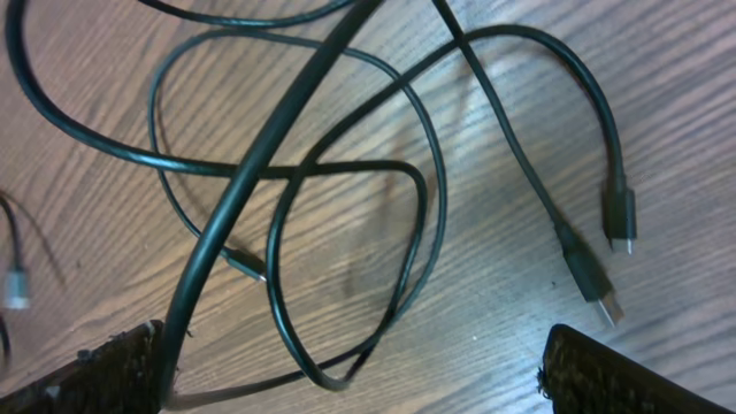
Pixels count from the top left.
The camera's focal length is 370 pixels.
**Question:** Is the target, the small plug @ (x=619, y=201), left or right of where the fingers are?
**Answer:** I'd say right.

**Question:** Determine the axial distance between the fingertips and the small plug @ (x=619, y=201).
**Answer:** Approximately 0.081 m.

